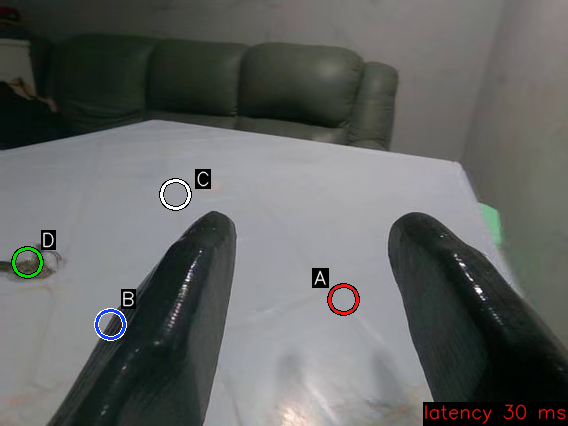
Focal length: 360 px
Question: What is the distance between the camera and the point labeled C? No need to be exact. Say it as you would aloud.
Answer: Forty-seven centimetres.

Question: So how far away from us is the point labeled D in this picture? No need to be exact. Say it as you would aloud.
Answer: Thirty centimetres.

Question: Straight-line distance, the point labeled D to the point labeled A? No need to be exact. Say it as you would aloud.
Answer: Twenty-six centimetres.

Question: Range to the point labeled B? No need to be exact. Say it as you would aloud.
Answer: Six centimetres.

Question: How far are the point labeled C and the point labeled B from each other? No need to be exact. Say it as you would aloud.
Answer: Forty-two centimetres.

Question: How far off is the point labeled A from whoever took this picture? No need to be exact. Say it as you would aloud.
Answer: Twenty-nine centimetres.

